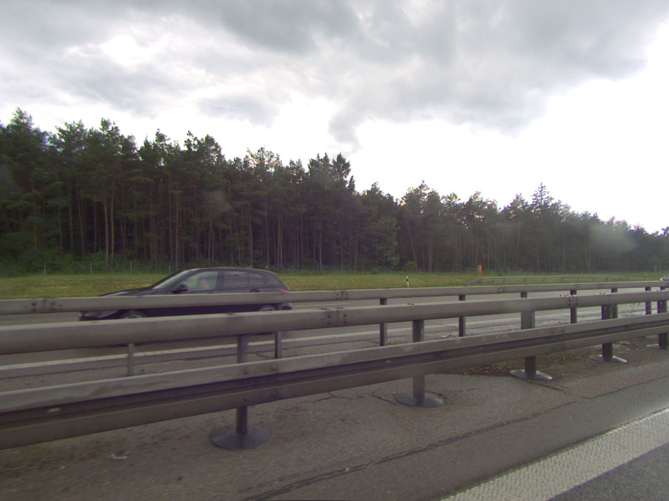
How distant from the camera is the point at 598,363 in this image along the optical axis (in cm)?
607

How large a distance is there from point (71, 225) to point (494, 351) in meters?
49.4

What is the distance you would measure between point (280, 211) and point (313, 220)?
4.42 m

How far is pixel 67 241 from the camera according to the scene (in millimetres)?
43663

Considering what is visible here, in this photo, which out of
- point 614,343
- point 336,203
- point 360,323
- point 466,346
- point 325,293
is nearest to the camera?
point 360,323

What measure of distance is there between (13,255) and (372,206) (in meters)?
40.4

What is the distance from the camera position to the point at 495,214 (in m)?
71.3

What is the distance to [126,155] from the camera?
40.6 m

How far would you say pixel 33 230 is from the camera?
37.0 m

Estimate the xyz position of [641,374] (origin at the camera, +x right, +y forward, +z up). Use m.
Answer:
(4.07, 5.71, -1.58)

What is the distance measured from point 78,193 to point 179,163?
11.4 metres

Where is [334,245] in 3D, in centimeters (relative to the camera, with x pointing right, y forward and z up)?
(-3, 5509, 66)

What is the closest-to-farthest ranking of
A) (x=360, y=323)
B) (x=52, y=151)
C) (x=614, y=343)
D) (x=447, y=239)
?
(x=360, y=323) → (x=614, y=343) → (x=52, y=151) → (x=447, y=239)

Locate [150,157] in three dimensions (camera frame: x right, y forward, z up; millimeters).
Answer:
(-18987, 41580, 9295)

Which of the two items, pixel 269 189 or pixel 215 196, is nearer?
pixel 215 196

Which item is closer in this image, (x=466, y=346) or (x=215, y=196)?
(x=466, y=346)

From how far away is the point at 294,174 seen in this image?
176ft

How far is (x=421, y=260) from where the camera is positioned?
67353mm

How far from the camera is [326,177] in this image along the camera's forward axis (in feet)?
178

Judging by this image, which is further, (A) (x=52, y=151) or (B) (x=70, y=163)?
(B) (x=70, y=163)

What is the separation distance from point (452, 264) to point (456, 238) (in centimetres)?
984

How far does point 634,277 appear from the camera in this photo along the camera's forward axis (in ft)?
40.1

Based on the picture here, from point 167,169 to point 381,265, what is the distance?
108 feet
